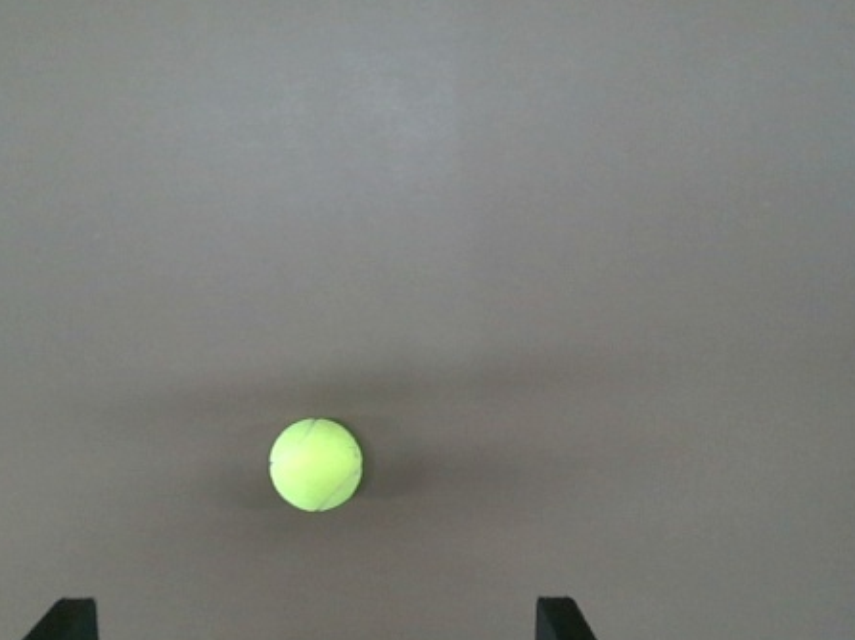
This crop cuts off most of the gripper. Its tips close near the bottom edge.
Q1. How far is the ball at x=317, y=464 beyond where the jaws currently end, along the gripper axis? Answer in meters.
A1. 0.338

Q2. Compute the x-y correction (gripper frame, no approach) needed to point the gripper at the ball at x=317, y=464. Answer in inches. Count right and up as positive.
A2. [-0.9, -2.3]

